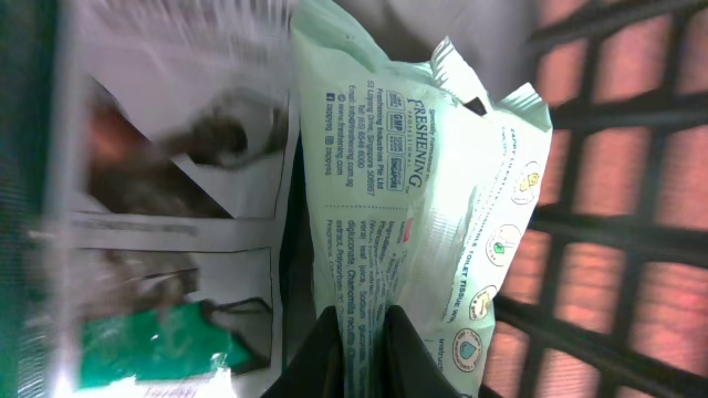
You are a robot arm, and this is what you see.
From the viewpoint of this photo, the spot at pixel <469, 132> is 9.5 centimeters away.
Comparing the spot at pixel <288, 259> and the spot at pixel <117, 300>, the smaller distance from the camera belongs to the spot at pixel <117, 300>.
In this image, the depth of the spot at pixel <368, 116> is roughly 7.8 centimeters.
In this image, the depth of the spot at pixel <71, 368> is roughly 9.0 centimeters.
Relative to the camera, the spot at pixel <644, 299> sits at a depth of 9.9 centimeters.
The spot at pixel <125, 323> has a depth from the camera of 9.3 centimeters.
